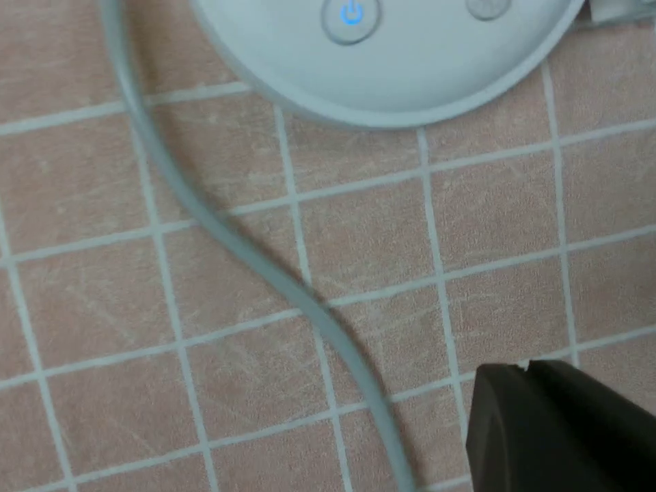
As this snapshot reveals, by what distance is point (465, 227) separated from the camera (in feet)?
0.79

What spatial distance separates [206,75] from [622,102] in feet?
0.52

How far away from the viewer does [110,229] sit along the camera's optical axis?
8.36 inches

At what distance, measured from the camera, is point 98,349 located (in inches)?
8.51

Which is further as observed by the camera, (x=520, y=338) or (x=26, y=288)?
(x=520, y=338)

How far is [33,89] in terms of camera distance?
0.664 feet

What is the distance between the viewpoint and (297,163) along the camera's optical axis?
22.3 centimetres

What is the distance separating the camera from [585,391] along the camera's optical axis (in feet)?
0.35

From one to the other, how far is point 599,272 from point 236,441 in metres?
0.16

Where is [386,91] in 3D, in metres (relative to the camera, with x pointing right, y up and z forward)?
(0.019, 0.049, 0.200)

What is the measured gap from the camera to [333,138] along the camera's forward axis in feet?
0.73

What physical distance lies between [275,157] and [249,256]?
0.04 metres

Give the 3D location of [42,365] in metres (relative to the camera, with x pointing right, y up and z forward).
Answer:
(-0.101, -0.042, 0.213)

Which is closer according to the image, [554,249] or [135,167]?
[135,167]

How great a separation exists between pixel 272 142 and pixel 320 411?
0.340ft

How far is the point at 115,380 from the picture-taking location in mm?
219

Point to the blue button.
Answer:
(352, 14)

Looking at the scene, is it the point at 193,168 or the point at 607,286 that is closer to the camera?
the point at 193,168
